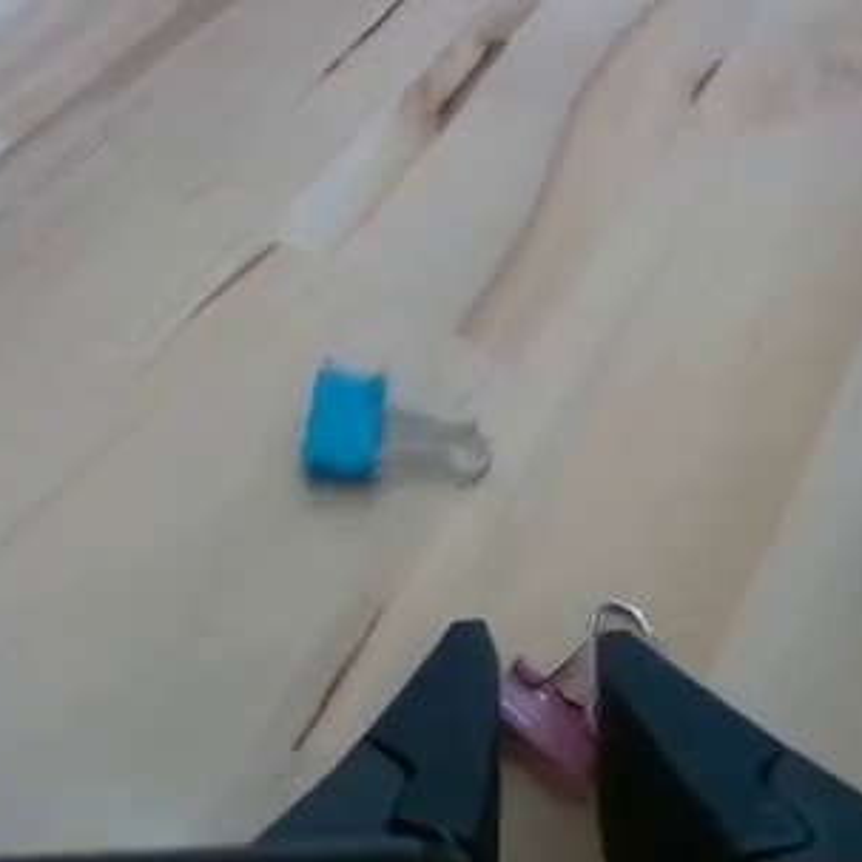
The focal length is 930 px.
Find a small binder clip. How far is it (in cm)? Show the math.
Pixel: (550, 721)
Edges: (532, 770), (601, 605)
Size in pixels = sqrt((601 - 532)^2 + (770 - 605)^2) = 179 px
Actual size: about 2.0 cm
Depth = focal length * actual size / size in pixels = 930 * 2.0 / 179 = 10.4 cm
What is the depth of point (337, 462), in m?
0.104
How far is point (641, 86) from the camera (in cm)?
13.4
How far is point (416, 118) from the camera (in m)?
0.128
